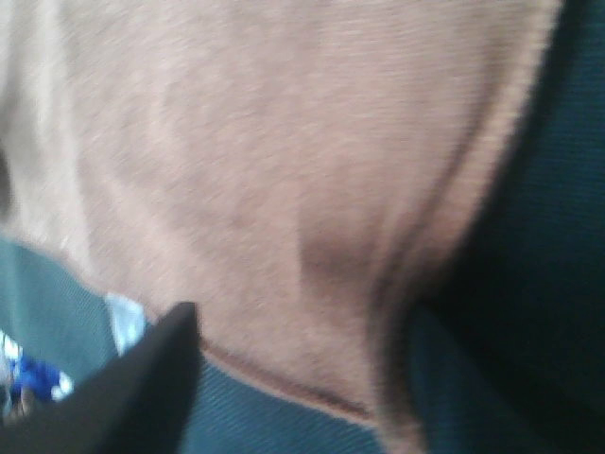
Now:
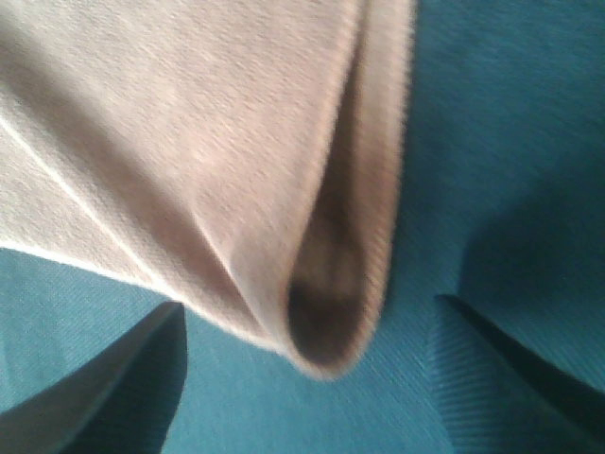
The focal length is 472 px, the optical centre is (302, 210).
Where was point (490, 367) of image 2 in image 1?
on the gripper
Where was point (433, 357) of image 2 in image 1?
on the gripper
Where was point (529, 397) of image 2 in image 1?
on the gripper
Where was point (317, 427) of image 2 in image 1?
out of view
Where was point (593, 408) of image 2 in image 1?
on the gripper
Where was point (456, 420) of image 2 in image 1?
on the gripper
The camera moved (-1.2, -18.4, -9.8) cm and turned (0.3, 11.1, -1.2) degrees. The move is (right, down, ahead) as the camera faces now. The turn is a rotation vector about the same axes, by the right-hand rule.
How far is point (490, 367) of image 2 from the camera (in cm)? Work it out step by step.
Same point in image 1: it moves with the camera, so can't triangulate
Depth by eye ≈ 8.7 cm
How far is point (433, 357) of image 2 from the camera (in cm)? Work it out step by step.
Same point in image 1: it moves with the camera, so can't triangulate
Depth by eye ≈ 11.7 cm
